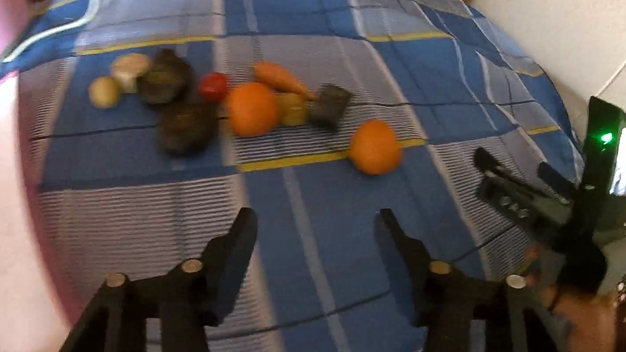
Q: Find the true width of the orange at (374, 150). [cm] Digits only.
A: 3.7
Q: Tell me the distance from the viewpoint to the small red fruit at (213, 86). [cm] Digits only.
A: 20.0
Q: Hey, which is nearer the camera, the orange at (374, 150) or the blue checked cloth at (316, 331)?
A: blue checked cloth
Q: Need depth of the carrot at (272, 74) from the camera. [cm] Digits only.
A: 22.5
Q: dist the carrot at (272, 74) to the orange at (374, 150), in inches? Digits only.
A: 4.3
